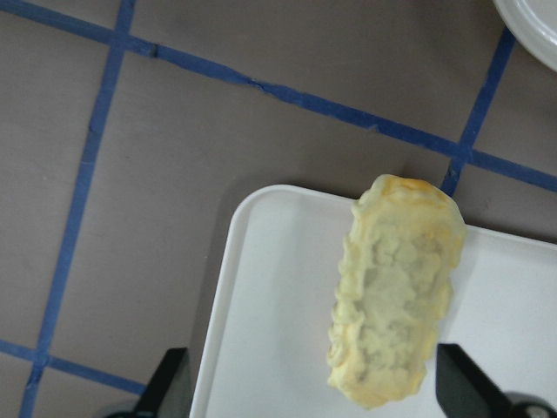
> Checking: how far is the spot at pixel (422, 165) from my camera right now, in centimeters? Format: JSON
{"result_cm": 27.0}
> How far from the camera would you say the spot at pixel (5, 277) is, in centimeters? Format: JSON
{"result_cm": 29.2}
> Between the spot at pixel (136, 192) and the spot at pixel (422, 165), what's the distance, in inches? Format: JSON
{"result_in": 7.7}
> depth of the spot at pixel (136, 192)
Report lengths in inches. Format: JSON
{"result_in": 11.0}
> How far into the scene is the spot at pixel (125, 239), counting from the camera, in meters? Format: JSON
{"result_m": 0.285}
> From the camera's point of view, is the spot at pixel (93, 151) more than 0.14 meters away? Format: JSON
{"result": true}
